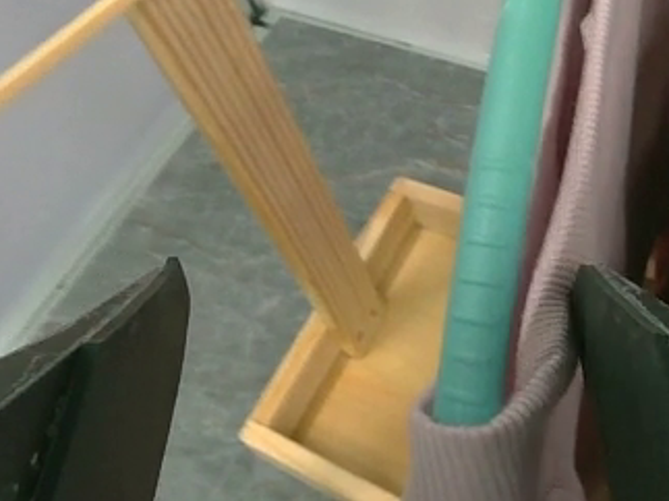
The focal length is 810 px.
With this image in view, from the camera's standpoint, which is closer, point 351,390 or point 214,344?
point 351,390

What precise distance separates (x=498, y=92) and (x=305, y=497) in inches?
20.32

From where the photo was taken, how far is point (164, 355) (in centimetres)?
13.9

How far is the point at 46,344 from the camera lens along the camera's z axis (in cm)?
11.1

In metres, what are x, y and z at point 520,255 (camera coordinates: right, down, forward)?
(0.029, 0.001, 0.125)

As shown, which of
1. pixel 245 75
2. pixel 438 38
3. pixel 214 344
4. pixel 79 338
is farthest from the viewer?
pixel 438 38

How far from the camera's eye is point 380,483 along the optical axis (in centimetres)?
58.5

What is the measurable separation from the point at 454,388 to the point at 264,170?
0.324m

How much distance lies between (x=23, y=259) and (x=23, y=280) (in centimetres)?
2.3

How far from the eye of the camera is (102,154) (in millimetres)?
833

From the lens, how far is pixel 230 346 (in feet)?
2.225

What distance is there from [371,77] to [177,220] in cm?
23.1

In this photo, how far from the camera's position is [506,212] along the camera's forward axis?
12.3 cm

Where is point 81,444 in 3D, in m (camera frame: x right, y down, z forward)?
(-0.030, 0.023, 0.102)

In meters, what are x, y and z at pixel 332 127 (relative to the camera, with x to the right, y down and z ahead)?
(-0.001, -0.118, 0.767)

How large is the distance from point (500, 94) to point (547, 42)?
13mm

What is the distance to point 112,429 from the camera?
0.114 meters

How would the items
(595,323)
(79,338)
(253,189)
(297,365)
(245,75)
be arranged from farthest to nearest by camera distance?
(297,365) → (253,189) → (245,75) → (595,323) → (79,338)

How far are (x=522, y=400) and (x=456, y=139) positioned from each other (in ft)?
2.006

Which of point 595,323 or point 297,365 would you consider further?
point 297,365

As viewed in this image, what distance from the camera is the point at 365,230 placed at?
2.087 feet

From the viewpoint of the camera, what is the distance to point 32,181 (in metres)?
0.775

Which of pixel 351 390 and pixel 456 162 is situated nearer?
pixel 351 390
